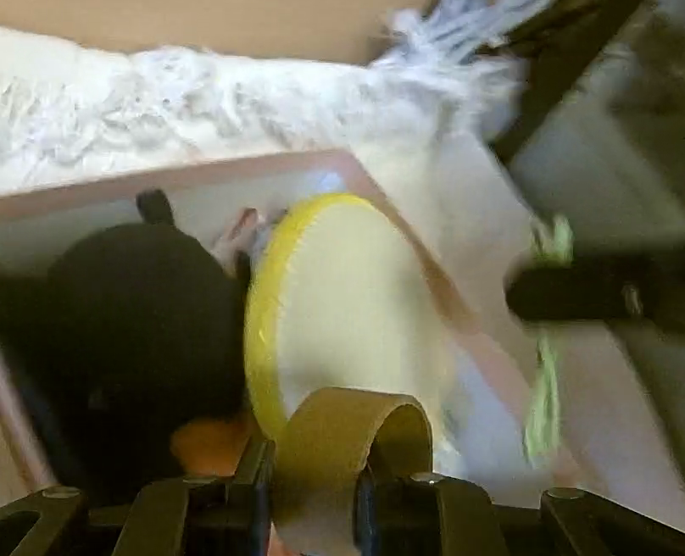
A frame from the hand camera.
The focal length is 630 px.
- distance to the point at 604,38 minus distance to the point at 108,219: 104mm.
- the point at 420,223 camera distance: 403mm.
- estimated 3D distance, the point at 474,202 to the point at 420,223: 37mm.
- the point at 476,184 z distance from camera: 399mm.
